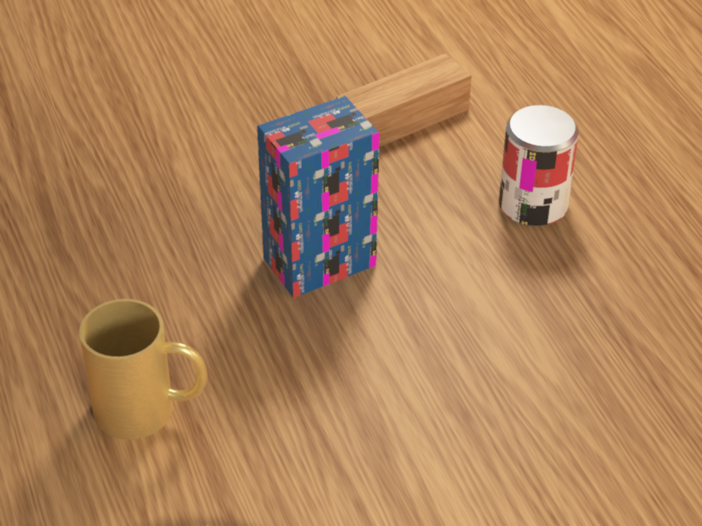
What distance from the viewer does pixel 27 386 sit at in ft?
4.56

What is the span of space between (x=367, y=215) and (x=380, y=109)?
20.6 centimetres

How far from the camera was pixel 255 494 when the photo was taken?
51.16 inches

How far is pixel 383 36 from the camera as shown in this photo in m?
1.80

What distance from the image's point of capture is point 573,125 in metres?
1.50

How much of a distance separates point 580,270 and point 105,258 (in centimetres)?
48.8

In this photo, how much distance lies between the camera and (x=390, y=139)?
1.65m

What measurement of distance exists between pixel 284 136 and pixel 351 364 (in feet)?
0.74

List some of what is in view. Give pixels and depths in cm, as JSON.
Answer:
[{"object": "box", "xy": [319, 194], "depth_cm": 139.9}, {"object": "can", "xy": [537, 165], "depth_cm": 149.1}]

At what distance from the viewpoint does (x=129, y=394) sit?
130.1 cm

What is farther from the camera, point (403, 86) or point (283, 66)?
point (283, 66)

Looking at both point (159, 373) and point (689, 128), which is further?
point (689, 128)

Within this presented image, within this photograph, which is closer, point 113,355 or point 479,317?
point 113,355

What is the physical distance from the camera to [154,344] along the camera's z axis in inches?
50.42

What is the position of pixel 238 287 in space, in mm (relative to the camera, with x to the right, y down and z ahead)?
(-114, 25, 1486)

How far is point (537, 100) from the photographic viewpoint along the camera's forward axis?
5.611 ft

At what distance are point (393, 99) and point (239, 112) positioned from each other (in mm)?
185

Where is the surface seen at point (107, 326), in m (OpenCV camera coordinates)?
(-0.220, 0.057, 1.333)
